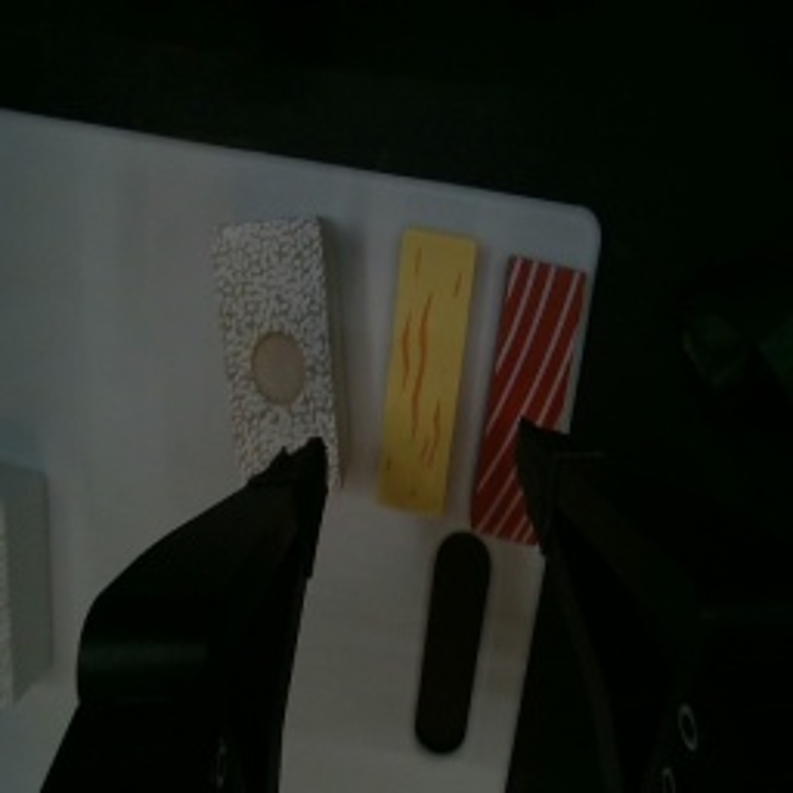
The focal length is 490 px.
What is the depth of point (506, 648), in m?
0.195
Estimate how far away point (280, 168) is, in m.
0.168
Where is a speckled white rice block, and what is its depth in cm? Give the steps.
Pixel: (277, 336)
Endpoints: (228, 362), (336, 350)
Apparent size = sqrt((336 - 228)^2 + (362 - 350)^2) = 109 px
Actual size: about 3.6 cm
Depth = focal length * actual size / apparent size = 490 * 3.6 / 109 = 16.2 cm
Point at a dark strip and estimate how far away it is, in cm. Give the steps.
Pixel: (453, 636)
Endpoints: (427, 640), (479, 647)
Apparent size = sqrt((479 - 427)^2 + (647 - 640)^2) = 52 px
Actual size: about 2.1 cm
Depth = focal length * actual size / apparent size = 490 * 2.1 / 52 = 19.8 cm
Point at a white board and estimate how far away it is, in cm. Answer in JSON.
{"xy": [125, 249], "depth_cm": 17.7}
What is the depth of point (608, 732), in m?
0.101
